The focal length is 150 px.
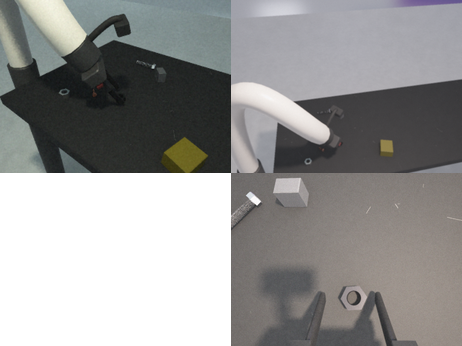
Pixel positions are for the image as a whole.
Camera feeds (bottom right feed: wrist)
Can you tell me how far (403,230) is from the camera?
0.20 metres

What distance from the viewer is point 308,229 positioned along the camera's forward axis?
21.5cm

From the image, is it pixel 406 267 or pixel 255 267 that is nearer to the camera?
pixel 406 267

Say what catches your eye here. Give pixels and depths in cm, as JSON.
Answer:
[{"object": "block", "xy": [291, 192], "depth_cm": 19.5}, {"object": "bolt", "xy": [241, 211], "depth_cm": 21.9}, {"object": "nut", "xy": [345, 298], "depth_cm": 17.2}]

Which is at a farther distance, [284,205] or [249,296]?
[284,205]

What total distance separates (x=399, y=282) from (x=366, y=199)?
122 millimetres

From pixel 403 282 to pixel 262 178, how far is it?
0.27 metres

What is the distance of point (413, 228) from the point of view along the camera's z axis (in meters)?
0.20

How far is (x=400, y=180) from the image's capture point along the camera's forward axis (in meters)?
0.22

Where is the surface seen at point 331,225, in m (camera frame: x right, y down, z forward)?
(-0.021, -0.047, 0.213)

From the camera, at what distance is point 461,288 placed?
17.5cm

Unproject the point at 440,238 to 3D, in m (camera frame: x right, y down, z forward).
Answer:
(0.117, -0.026, 0.192)

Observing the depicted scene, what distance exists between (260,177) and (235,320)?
218mm

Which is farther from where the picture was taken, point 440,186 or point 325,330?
point 440,186

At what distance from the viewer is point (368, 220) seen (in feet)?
0.69

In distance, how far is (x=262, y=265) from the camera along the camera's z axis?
208 millimetres

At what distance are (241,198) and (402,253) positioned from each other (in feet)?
0.84

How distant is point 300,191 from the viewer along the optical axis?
20.0 centimetres
